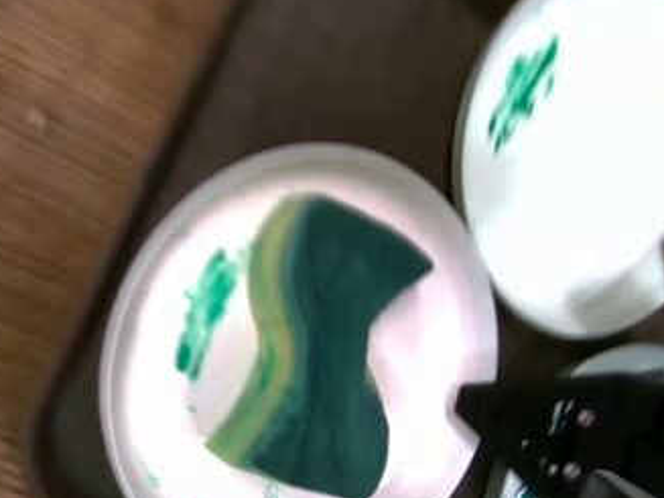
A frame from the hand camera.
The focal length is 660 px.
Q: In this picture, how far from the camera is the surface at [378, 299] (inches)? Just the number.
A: 10.6
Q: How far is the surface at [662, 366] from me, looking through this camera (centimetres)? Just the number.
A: 39.2
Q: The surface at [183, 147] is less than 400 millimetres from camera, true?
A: Yes.
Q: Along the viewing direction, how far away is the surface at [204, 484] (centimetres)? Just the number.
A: 26.3
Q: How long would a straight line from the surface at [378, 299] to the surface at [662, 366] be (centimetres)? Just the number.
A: 21.4
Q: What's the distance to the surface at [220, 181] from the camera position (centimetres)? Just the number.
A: 25.4
